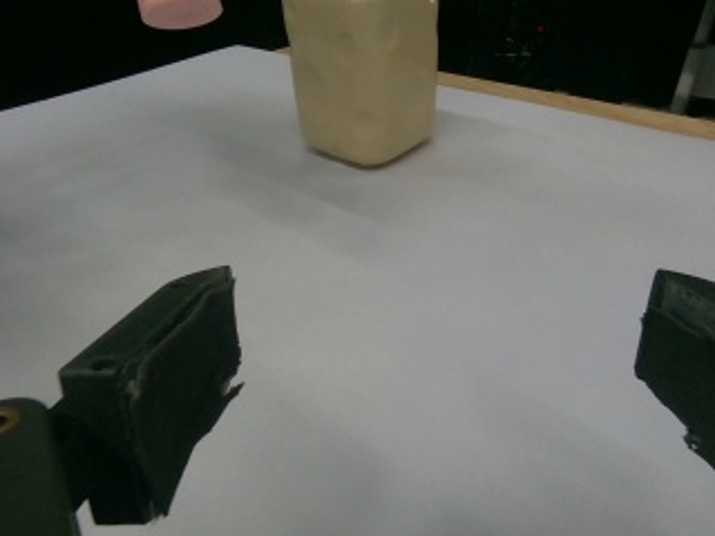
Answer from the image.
range to the cup at x=367, y=77: 29.9 cm.
pixel x=454, y=425 depth from viewpoint: 18.0 cm.
pixel x=119, y=219 observed depth: 31.7 cm.
est. distance pixel x=401, y=345 to the cup at x=367, y=77: 17.5 cm.
measured depth of pixel x=401, y=345: 21.3 cm.
straight-line distance pixel x=119, y=219 to pixel x=689, y=34: 163.2 cm.
pixel x=689, y=34 vs pixel x=347, y=374 farther: Pixel x=689, y=34.
pixel x=137, y=300 depth: 25.2 cm.
